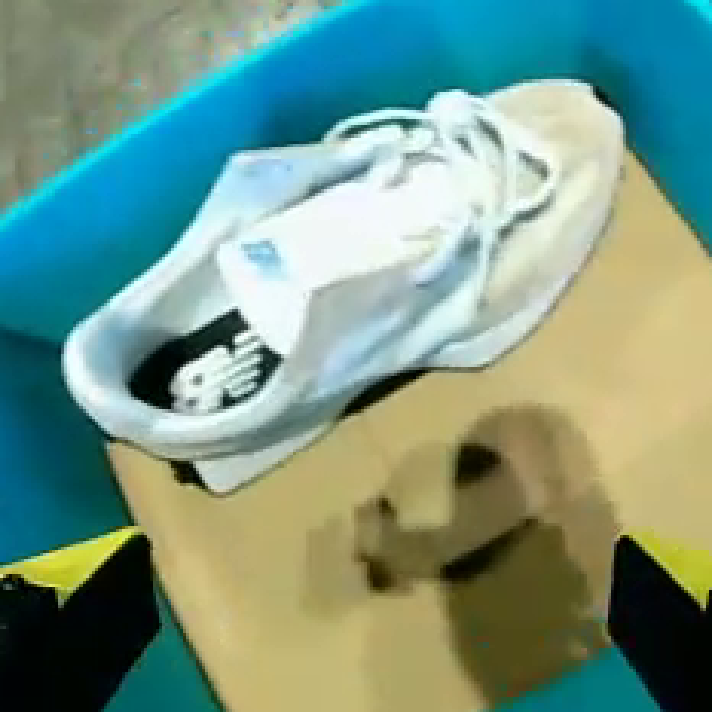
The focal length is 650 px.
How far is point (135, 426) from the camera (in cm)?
23.9
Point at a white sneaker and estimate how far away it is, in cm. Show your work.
Position in the image: (374, 252)
Edge pixels: (293, 148), (401, 371)
Apparent span = sqrt((401 - 293)^2 + (371 - 148)^2) = 248 px
Actual span ≈ 10.4 cm
Distance from the camera = focal length * actual span / apparent span = 650 * 10.4 / 248 = 27.3 cm
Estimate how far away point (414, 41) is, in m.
0.28
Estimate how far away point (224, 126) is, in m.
0.27
